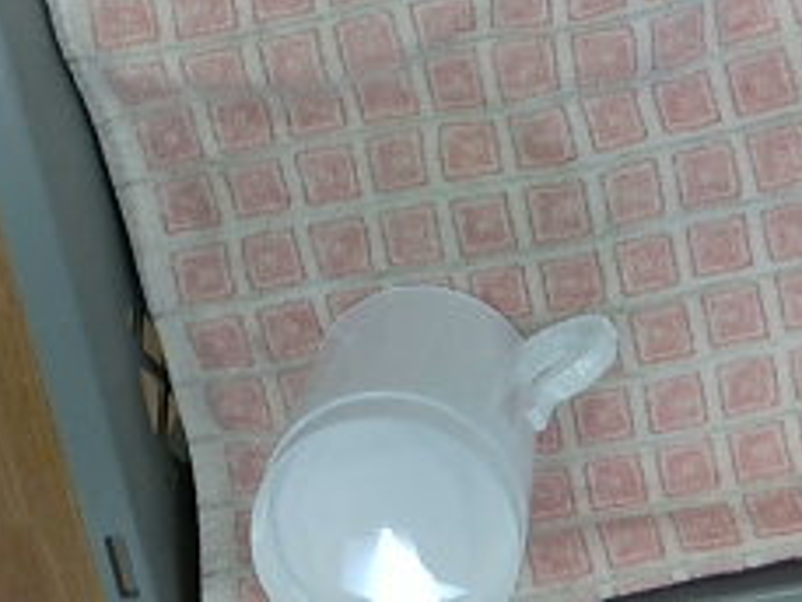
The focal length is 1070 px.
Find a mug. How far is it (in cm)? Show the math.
Position in the image: (393, 495)
Edge pixels: (302, 398), (527, 496)
Size in pixels = √((527 − 302)² + (496 − 398)²) = 245 px
Physical size ≈ 6.1 cm
Distance = focal length × physical size / size in pixels = 1070 × 6.1 / 245 = 26.6 cm
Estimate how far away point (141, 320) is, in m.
0.335
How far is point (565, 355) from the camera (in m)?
0.287
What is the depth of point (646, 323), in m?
0.320
